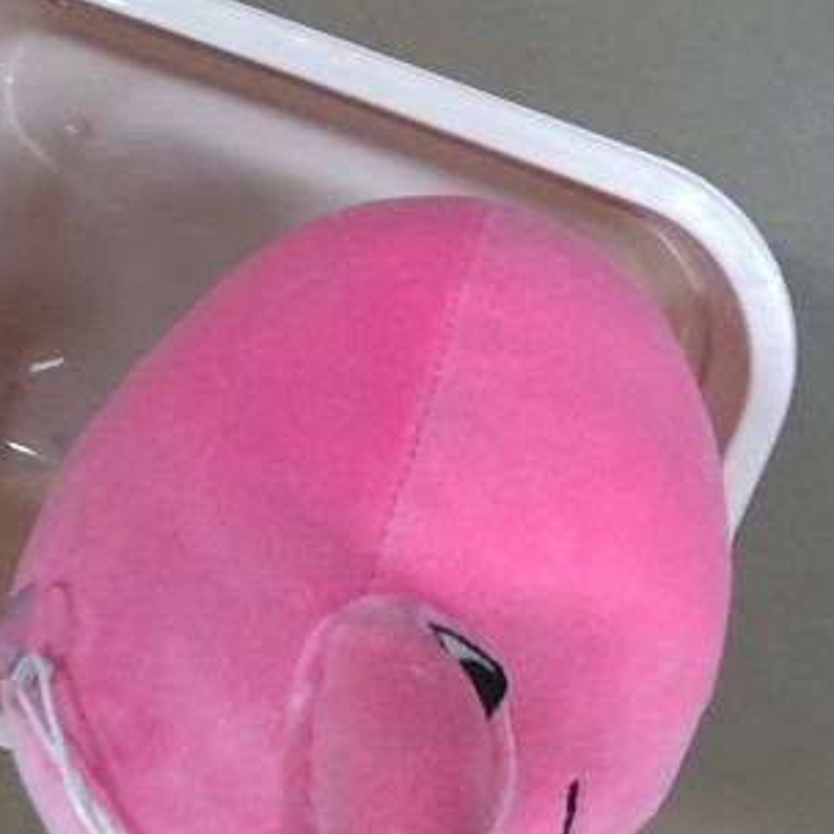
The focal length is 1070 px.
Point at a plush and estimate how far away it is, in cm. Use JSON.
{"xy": [359, 631], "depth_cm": 14.6}
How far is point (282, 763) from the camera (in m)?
0.14
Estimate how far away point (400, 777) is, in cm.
12.3
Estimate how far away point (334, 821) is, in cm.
11.9
